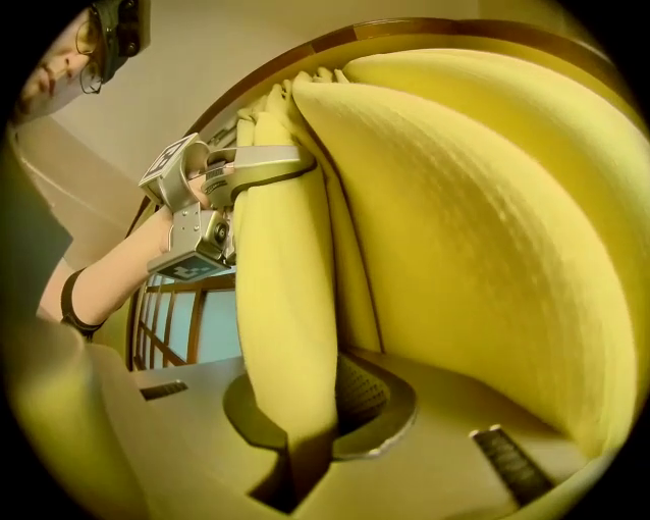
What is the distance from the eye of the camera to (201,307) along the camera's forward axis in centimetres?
35.6

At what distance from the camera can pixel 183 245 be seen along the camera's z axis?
0.315 feet

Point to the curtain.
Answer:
(284, 347)

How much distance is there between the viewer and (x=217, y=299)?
338 millimetres

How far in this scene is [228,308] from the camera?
310 mm

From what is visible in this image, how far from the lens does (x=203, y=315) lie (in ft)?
1.12

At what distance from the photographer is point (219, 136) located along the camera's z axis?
72.7 centimetres
